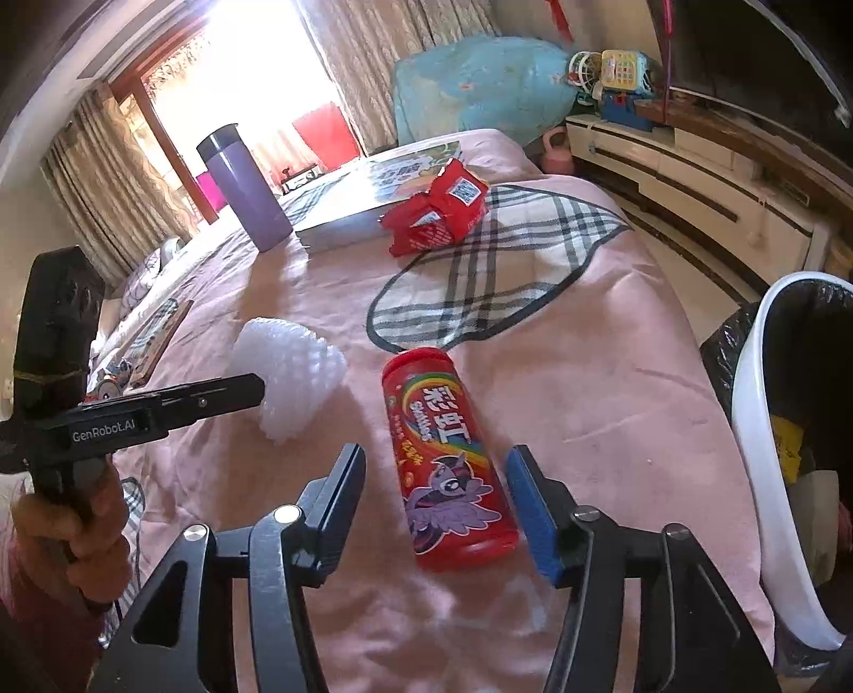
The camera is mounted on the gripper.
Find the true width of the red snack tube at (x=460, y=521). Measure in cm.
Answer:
3 centimeters
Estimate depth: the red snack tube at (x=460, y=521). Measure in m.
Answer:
0.09 meters
